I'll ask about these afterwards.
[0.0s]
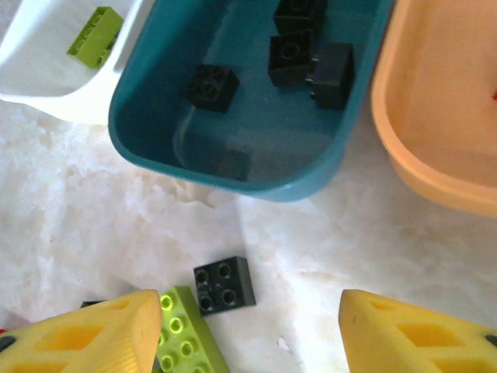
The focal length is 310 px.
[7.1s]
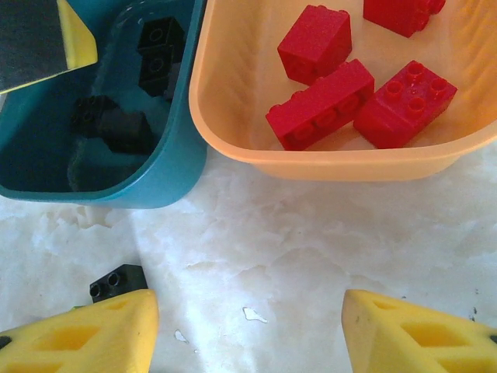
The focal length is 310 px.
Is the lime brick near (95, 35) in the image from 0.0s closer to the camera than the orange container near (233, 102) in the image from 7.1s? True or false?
False.

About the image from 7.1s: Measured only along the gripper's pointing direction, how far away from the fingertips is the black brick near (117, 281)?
Approximately 0.087 m.

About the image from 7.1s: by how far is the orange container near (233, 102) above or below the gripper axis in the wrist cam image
Up 0.035 m.

